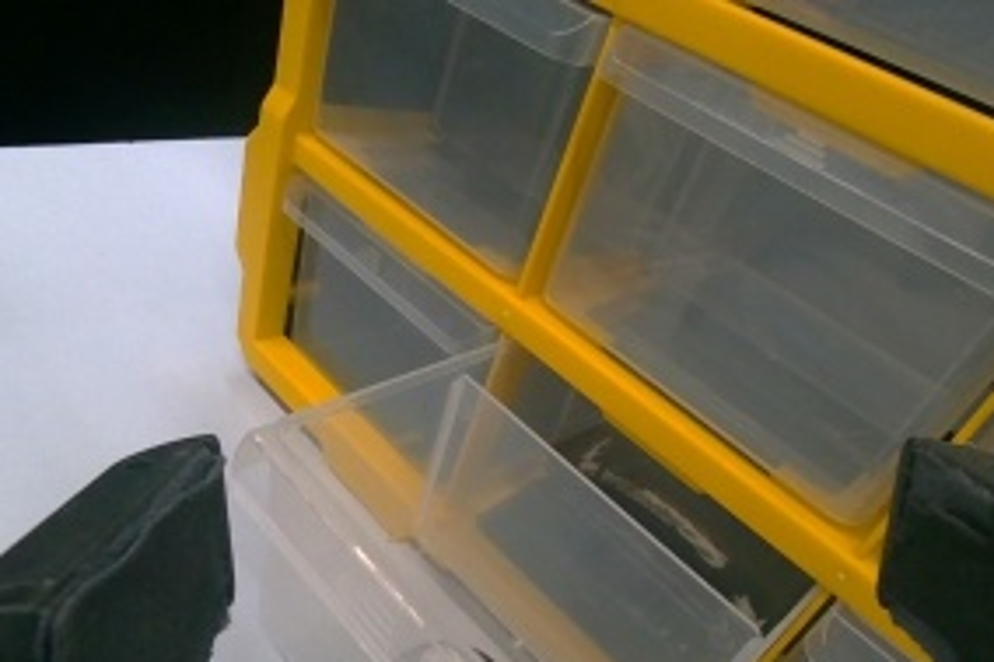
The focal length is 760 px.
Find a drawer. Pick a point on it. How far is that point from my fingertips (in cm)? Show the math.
Where the fingertips would meet: pixel (549, 464), depth ≈ 11.2 cm
Drawer: pixel (813, 288), depth ≈ 18.0 cm
Ahead = object depth - fingertip depth = 18.0 - 11.2 = 6.8 cm
Right of the fingertips ≈ 6.8 cm
Down from the fingertips ≈ -3.7 cm
Straight-line distance = √(ahead² + right² + down²) = √(6.8² + 6.8² + (-3.7)²) = 10.3 cm
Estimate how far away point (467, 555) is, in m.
0.269
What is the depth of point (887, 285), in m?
0.168
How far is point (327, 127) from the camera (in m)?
0.284
